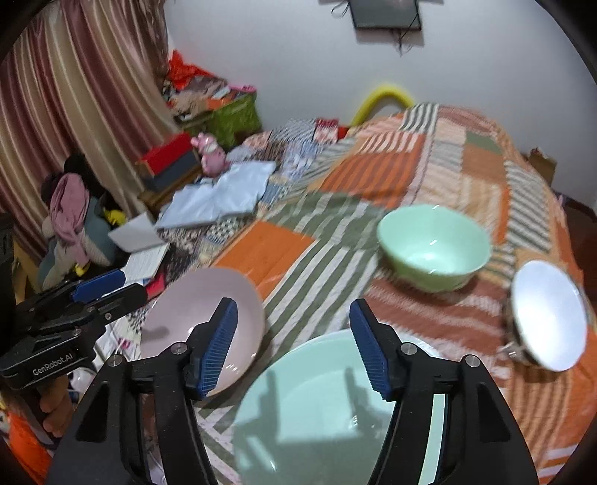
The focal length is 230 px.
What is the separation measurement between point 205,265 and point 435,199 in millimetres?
599

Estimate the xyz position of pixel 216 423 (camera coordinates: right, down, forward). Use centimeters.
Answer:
(-7.6, 17.8, 17.4)

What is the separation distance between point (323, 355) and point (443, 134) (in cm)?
56.6

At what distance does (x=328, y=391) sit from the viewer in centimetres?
17.6

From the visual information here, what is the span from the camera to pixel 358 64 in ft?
3.478

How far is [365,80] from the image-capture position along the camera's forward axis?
1.131 meters

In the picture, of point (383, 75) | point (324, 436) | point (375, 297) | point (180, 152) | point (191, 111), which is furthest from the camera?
point (191, 111)

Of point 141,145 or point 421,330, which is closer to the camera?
point 421,330

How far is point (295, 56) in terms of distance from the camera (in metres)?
1.157

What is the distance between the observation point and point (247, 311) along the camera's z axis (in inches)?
9.16

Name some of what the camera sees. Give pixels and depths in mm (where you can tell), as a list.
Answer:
- green bowl [433,246]: 273 mm
- pink bowl [201,321]
- white-lined bowl [548,321]

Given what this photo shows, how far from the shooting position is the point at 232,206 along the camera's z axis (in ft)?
2.169

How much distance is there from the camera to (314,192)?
17.08 inches

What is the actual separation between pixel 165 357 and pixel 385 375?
80 millimetres

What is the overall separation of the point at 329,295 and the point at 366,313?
0.167 meters

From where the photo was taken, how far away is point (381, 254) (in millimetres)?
292

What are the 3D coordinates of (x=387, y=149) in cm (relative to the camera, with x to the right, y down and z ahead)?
(22.3, -23.0, 46.9)

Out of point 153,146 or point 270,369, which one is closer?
point 270,369
